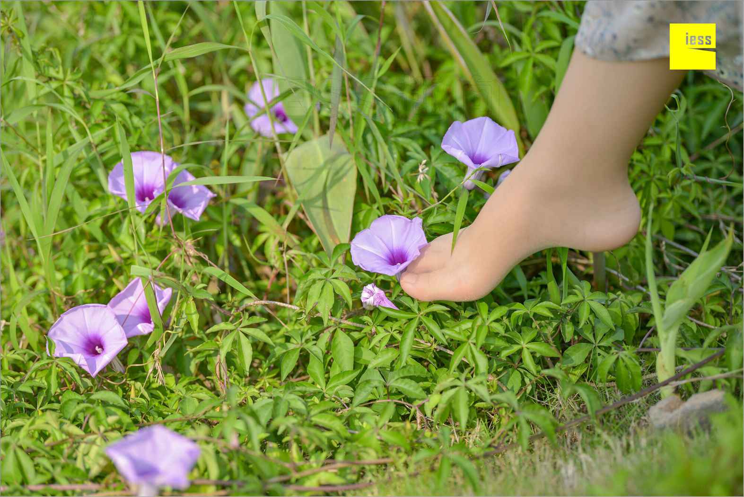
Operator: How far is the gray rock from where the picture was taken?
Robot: 81.4 cm
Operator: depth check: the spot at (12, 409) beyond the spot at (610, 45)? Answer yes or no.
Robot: Yes
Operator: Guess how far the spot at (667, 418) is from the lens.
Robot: 82.4 cm
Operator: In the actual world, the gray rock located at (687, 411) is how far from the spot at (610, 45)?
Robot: 32.1 cm
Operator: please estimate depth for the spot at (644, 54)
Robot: 78.2 cm
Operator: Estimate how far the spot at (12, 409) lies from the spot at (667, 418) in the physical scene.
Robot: 61.9 cm
